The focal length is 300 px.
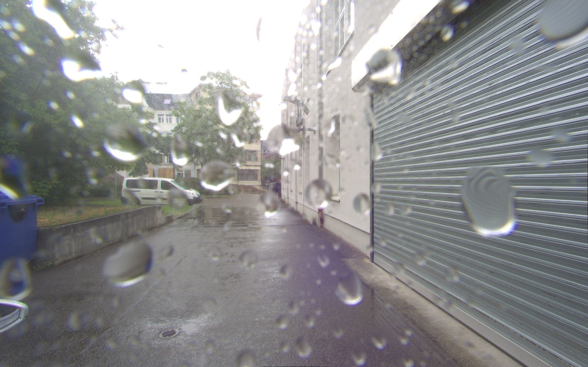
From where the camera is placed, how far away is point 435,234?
12.2ft

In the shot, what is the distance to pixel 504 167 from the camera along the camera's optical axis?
2721 millimetres

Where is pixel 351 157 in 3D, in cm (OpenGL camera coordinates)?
(135, 71, -708)

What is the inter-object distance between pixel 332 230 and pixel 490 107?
6.62 meters

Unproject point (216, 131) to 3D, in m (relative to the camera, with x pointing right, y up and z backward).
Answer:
(-8.69, 6.26, -33.73)

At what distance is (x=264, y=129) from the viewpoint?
125 feet

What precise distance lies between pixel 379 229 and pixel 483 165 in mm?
2754

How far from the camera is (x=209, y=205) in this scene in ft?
68.8

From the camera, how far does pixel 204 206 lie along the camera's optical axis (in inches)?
764

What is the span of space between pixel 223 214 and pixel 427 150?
12971 mm

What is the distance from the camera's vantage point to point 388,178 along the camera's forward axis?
16.8ft

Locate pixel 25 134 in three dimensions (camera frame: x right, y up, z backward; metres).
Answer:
(-6.69, 1.32, -7.48)

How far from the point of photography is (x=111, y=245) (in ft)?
24.1

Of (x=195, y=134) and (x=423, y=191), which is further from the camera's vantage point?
(x=195, y=134)

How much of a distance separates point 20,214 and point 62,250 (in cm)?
103

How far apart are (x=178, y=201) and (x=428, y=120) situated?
18081 mm

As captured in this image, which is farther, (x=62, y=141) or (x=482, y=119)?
(x=62, y=141)

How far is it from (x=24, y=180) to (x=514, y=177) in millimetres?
11421

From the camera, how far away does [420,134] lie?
403 centimetres

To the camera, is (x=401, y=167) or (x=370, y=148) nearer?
(x=401, y=167)

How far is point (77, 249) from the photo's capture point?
19.8 feet

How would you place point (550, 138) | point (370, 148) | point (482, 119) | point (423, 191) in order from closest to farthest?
point (550, 138) < point (482, 119) < point (423, 191) < point (370, 148)

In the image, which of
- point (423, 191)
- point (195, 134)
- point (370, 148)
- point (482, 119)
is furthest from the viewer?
point (195, 134)
